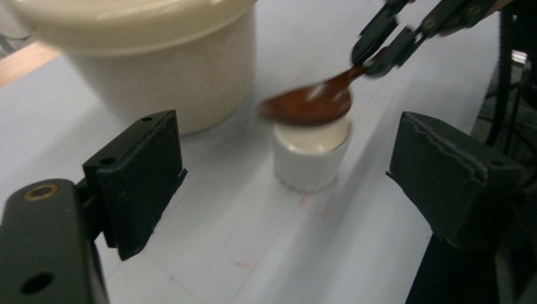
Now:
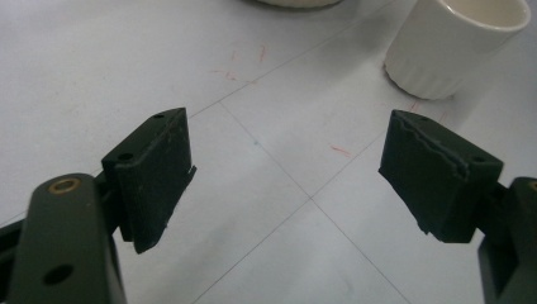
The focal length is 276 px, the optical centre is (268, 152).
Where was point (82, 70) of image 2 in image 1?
hidden
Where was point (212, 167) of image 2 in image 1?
out of view
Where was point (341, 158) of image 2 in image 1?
[243, 272]
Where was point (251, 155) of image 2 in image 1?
[168, 291]
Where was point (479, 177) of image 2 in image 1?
on the gripper
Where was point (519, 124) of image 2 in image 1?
[393, 190]
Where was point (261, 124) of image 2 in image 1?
[175, 258]
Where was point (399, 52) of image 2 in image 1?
[275, 164]
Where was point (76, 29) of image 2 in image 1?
hidden
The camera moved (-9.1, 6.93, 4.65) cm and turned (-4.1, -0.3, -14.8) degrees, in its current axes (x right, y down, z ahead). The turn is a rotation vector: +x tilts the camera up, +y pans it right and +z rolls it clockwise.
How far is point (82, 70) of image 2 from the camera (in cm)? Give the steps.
Same point in image 1: hidden, so can't triangulate
Depth by eye ~ 19.3 cm
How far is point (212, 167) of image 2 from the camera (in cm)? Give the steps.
Same point in image 1: out of view, so can't triangulate
Depth by eye ~ 17.0 cm
